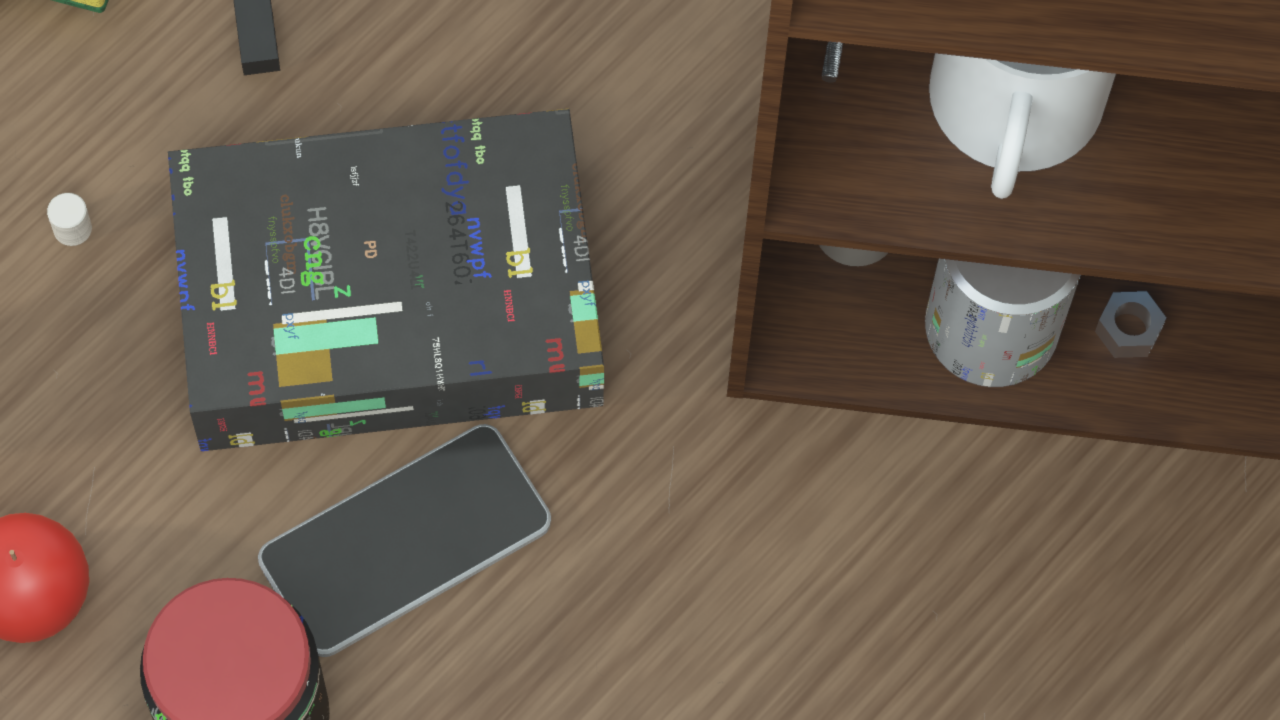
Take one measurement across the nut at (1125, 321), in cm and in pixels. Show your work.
Real size ≈ 3.2 cm
Edge pixels: (1104, 311), (1156, 337)
Size in pixels = sqrt((1156 - 1104)^2 + (337 - 311)^2) = 58 px
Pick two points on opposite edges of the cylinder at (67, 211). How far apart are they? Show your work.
Real size ≈ 3.0 cm
Edge pixels: (61, 194), (78, 244)
Size in pixels = sqrt((78 - 61)^2 + (244 - 194)^2) = 53 px
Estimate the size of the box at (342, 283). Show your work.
Real size ≈ 22.0 cm
Edge pixels: (180, 301), (588, 256)
Size in pixels = sqrt((588 - 180)^2 + (301 - 256)^2) = 410 px
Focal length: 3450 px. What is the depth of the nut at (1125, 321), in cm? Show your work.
Distance = focal length * real size / size in pixels = 3450 * 3.2 / 58 = 190.3 cm
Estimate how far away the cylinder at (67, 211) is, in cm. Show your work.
Distance = focal length * real size / size in pixels = 3450 * 3.0 / 53 = 195.3 cm
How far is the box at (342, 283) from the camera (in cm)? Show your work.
Distance = focal length * real size / size in pixels = 3450 * 22.0 / 410 = 185.1 cm
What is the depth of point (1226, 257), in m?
1.69
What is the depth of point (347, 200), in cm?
187.5
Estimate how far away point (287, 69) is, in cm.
197.1
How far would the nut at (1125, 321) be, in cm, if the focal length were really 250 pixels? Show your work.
Distance = focal length * real size / size in pixels = 250 * 3.2 / 58 = 13.8 cm
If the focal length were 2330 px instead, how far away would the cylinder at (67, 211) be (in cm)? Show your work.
Distance = focal length * real size / size in pixels = 2330 * 3.0 / 53 = 131.9 cm
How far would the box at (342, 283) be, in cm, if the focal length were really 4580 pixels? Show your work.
Distance = focal length * real size / size in pixels = 4580 * 22.0 / 410 = 245.8 cm
